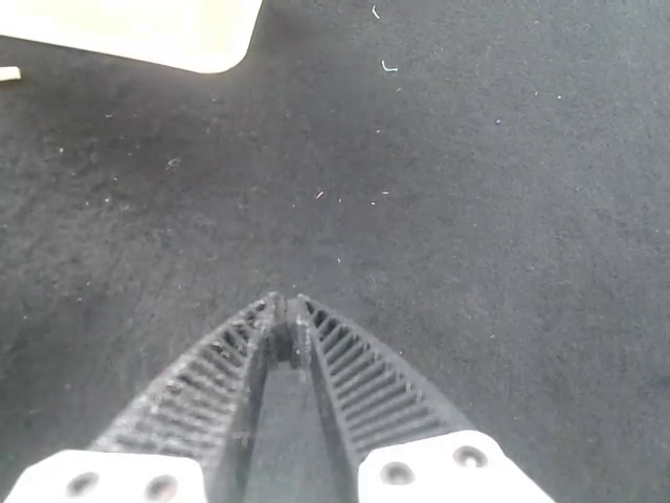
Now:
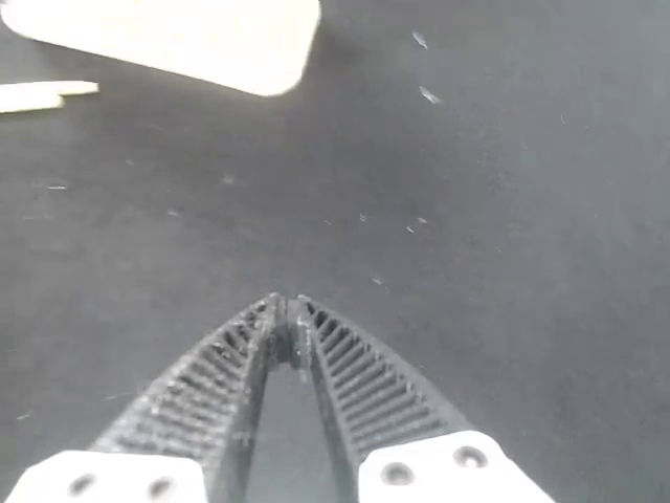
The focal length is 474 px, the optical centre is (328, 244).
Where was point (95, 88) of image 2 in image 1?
[17, 74]
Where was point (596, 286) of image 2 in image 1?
[578, 257]
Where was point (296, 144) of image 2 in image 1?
[248, 124]
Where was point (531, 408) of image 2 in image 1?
[522, 392]
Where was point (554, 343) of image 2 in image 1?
[540, 320]
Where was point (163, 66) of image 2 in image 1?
[96, 47]
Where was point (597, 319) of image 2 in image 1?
[582, 291]
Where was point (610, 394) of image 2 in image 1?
[604, 370]
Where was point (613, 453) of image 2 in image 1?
[614, 434]
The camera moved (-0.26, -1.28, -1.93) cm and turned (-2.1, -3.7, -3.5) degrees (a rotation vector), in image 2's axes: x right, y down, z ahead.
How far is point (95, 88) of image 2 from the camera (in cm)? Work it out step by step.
Match in image 1: (17, 74)
Lens distortion: small
Without the rotation = (17, 74) rotated by (2.1, 3.7, 3.5) degrees = (66, 44)
Shift in y = 44 - 88 = -44 px
Pixels from centre = 44 - 244 = -200 px
Depth = (focal length * move down - pixels from centre * move ahead) / shift = (474 * (-1.28) - (-200) * (-1.93)) / (-44) = (-606.72 - 386) / (-44) = -992.72 / (-44) = 22.6 cm
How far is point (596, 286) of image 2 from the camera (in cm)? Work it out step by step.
Match in image 1: (578, 257)
Lens distortion: small
Without the rotation = (578, 257) rotated by (2.1, 3.7, 3.5) degrees = (617, 257)
Shift in y = 257 - 286 = -29 px
Pixels from centre = 257 - 244 = 13 px
Depth = (focal length * move down - pixels from centre * move ahead) / shift = (474 * (-1.28) - 13 * (-1.93)) / (-29) = (-606.72 - (-25.09)) / (-29) = -581.63 / (-29) = 20.1 cm
